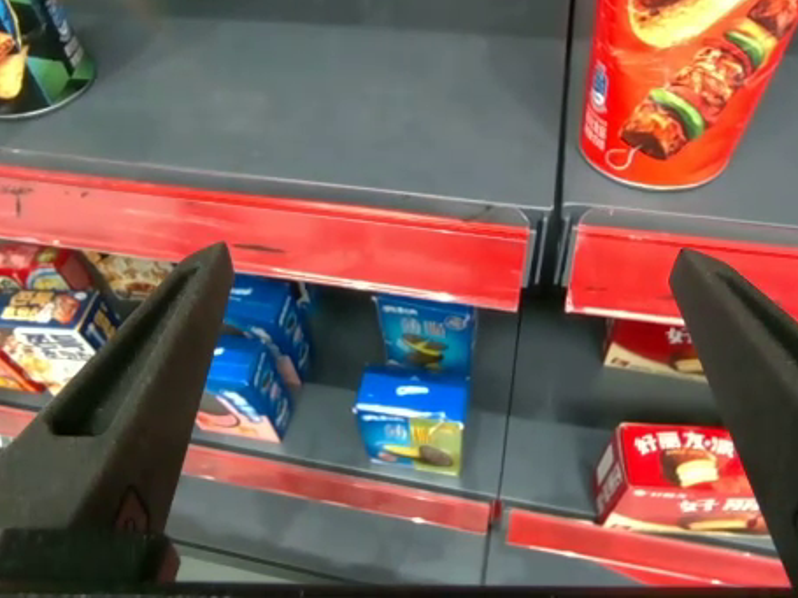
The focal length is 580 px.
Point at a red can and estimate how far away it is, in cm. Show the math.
Position in the image: (695, 21)
Opposite edges: (592, 60), (767, 81)
Size in pixels = sqrt((767 - 592)**2 + (81 - 60)**2) = 176 px
True size ~ 6.5 cm
Distance = focal length * true size / size in pixels = 580 * 6.5 / 176 = 21.4 cm
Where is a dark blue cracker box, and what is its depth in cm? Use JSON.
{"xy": [248, 398], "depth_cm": 55.2}
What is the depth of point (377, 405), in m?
0.51
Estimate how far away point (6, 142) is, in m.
0.30
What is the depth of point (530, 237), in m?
0.25
